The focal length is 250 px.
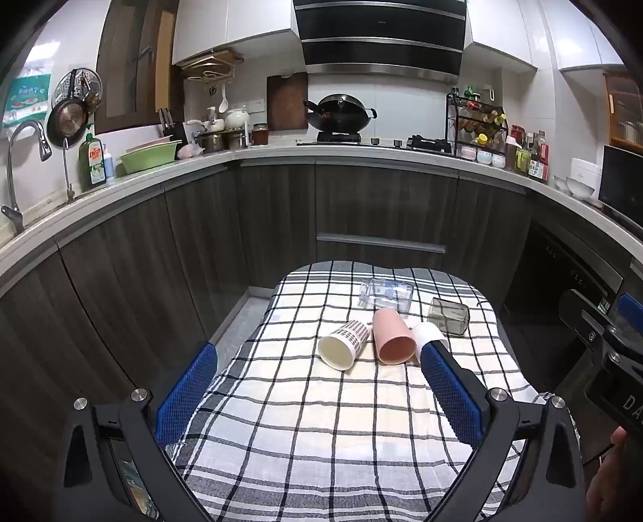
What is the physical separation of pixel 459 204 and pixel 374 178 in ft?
1.24

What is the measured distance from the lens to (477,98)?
92.2 cm

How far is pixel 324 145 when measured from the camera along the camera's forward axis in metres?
0.92

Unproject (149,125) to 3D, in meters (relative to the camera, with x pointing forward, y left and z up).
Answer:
(0.966, 0.956, 0.832)

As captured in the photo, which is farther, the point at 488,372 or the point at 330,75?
the point at 330,75

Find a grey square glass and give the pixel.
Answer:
(449, 315)

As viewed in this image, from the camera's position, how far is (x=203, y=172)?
2.669ft

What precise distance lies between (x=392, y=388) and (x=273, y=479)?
0.822 feet

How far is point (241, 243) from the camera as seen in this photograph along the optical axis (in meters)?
1.20

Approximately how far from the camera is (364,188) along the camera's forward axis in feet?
3.12

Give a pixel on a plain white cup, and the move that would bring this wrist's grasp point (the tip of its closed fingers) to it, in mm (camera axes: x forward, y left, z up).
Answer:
[426, 332], offset (291, -203, -79)

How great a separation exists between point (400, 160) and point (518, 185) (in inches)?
21.91

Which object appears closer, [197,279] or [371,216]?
[197,279]

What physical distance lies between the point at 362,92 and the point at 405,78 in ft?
0.94

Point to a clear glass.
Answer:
(388,294)

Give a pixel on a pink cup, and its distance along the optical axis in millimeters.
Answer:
(393, 336), 404 millimeters

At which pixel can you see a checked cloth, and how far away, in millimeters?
[322,422], 332 millimeters

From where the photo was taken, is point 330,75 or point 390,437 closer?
point 390,437

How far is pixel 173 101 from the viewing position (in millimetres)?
1120

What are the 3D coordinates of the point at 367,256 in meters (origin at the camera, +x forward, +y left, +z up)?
(1.103, -0.225, 0.069)

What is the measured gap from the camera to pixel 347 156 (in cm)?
88.6

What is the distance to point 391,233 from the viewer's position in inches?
40.55

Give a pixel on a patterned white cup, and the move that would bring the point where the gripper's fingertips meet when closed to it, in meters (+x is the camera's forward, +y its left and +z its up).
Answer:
[344, 342], offset (0.269, -0.044, -0.084)
